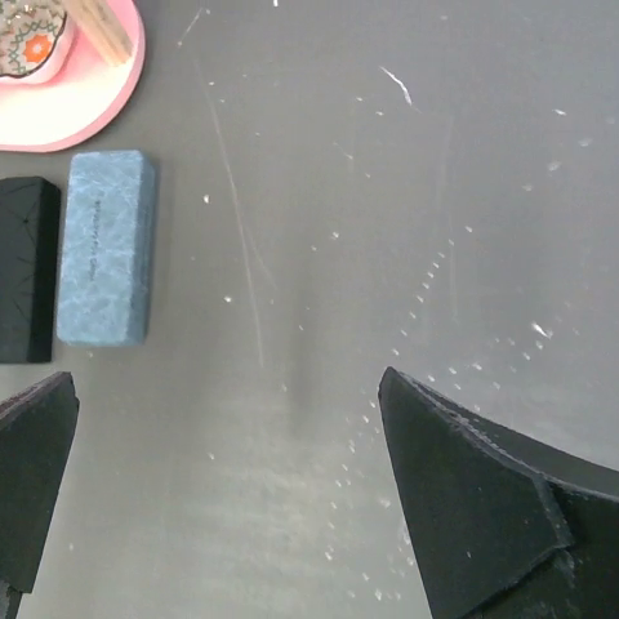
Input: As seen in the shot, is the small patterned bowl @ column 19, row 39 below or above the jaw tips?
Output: above
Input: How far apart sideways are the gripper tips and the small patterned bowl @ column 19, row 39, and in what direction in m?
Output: left: 0.181 meters
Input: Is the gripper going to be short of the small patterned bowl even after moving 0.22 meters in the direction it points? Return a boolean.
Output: true
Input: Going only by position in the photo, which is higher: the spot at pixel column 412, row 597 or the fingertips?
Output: the fingertips
